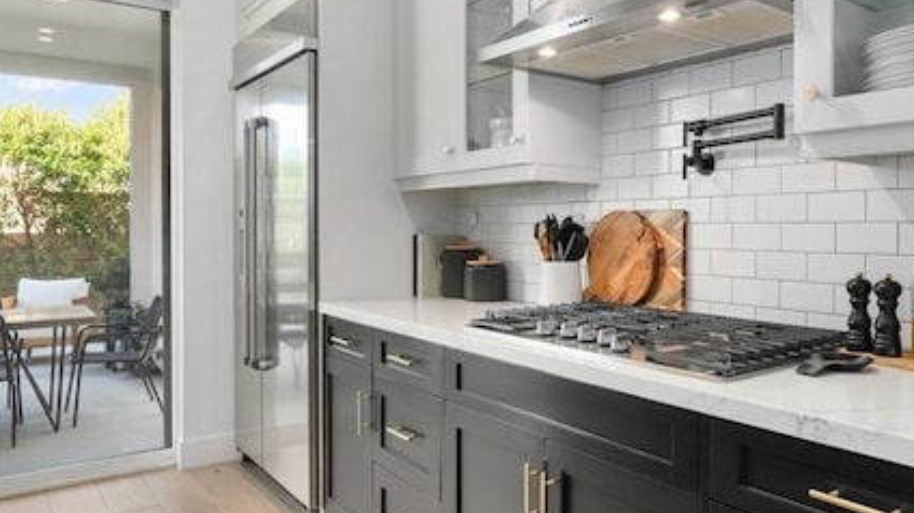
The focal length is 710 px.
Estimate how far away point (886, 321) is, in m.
1.616
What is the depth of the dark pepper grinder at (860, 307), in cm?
166.6
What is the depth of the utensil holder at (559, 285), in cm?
255.7
